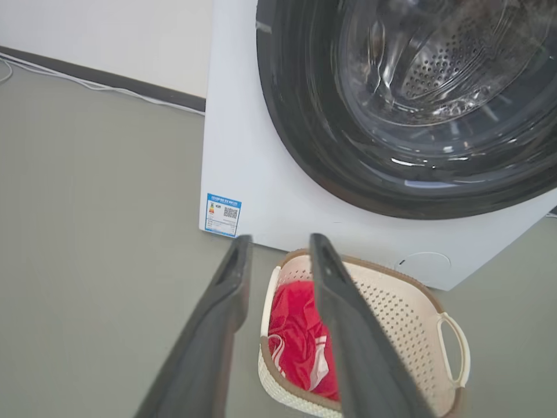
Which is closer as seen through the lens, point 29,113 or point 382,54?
point 382,54

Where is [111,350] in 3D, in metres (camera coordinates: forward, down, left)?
(0.437, 0.224, 0.265)

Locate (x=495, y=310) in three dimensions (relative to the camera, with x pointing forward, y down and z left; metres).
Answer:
(0.743, 0.282, -0.600)

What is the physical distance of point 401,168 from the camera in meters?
0.454

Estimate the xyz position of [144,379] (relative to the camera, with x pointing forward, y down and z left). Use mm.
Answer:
(418, 260, 205)

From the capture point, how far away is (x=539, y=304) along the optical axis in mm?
808

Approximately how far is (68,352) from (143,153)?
0.559 metres

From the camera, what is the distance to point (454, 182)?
0.448m

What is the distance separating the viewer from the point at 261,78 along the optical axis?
411 mm

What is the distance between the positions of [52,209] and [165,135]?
16.68 inches

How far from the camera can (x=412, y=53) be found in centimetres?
41.0

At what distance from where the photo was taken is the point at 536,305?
802 mm

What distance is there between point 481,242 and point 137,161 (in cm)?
84.5

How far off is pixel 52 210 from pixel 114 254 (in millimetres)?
176

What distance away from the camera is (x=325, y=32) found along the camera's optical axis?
1.193ft

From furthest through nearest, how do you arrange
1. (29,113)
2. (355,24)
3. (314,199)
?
1. (29,113)
2. (314,199)
3. (355,24)

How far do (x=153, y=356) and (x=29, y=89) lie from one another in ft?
3.125

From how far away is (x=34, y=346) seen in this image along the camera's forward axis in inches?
16.10

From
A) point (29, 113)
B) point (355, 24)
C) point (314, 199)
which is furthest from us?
point (29, 113)

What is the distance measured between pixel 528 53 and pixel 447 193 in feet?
0.713

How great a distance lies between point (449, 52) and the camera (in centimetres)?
40.0

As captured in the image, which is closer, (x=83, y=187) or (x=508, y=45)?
(x=508, y=45)
